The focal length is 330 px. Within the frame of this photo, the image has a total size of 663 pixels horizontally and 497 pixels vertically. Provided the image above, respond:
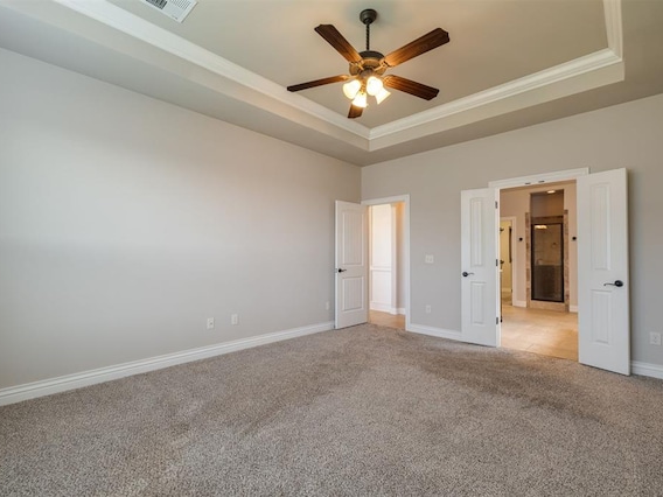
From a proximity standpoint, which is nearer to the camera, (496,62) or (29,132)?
(29,132)

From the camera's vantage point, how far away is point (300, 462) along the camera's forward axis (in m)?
1.88

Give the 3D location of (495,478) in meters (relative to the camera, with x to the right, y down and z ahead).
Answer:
(0.88, 1.24, 1.80)

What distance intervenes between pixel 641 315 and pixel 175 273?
4908 millimetres

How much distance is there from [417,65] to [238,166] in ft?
7.60

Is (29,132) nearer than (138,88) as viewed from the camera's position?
Yes

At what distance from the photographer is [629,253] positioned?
11.6 feet

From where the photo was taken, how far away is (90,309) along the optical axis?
2934mm

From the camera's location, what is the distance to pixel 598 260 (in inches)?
141

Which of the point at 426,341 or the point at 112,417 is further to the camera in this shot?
the point at 426,341

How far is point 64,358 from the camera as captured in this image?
279 cm

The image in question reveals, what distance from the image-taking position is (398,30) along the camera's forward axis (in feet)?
8.95

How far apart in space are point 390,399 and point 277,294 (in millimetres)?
2263

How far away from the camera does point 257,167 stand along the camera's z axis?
4.29m

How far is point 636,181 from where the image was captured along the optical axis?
3514mm

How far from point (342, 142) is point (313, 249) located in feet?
5.31

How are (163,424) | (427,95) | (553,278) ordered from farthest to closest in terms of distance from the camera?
(553,278), (427,95), (163,424)

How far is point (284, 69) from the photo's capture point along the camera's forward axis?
10.7ft

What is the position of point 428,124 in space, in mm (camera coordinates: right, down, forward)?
(1273, -1638, 4350)

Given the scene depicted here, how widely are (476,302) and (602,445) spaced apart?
2.44 meters

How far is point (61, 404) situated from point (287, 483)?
6.91 ft

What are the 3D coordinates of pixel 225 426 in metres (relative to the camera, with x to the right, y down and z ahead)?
(-0.75, 1.25, 2.25)

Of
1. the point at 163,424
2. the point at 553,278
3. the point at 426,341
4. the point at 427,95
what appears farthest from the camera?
the point at 553,278
